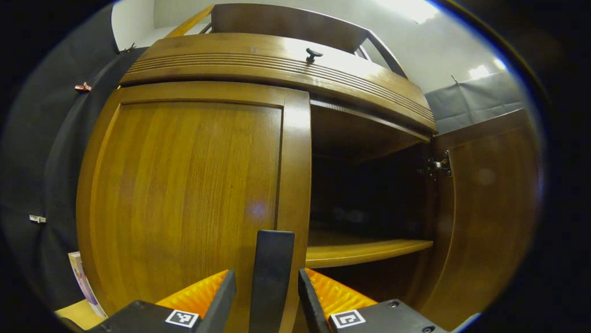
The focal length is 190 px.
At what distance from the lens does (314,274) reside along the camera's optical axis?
0.117 metres

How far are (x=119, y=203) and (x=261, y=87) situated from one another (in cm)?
22.3

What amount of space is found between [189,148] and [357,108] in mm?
228

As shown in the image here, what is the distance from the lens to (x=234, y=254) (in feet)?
0.508

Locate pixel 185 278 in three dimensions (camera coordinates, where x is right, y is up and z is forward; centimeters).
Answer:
(-11.1, -13.2, 13.0)

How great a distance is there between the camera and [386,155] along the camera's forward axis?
0.420 m

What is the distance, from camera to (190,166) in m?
0.161

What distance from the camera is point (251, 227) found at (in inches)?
6.55

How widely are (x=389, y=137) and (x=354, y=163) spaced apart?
0.794 feet

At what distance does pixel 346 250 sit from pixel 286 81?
295 mm

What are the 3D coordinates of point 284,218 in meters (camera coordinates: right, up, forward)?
(-0.010, -0.059, 0.175)

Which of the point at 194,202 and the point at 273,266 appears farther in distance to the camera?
the point at 194,202

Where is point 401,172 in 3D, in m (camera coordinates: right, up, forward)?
(0.246, -0.008, 0.371)

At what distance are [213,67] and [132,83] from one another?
125 millimetres

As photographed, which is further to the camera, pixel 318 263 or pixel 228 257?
pixel 318 263

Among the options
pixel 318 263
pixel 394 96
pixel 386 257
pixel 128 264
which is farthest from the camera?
pixel 394 96

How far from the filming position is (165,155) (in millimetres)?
155

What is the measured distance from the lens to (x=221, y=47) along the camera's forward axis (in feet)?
0.680

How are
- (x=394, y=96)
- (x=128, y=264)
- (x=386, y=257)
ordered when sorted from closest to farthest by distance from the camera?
(x=128, y=264) → (x=386, y=257) → (x=394, y=96)

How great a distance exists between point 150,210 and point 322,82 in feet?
0.889

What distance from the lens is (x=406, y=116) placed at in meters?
0.262

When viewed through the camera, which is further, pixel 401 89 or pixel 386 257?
pixel 401 89

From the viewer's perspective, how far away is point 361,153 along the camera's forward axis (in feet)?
1.463
